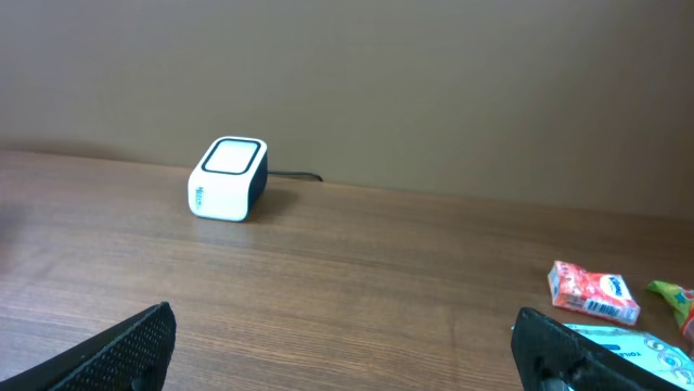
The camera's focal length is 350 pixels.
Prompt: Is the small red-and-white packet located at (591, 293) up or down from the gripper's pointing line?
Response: Down.

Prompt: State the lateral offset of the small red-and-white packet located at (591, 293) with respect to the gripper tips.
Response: Right: 0.257 m.

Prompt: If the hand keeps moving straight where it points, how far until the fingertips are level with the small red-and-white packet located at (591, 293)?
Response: 0.218 m.

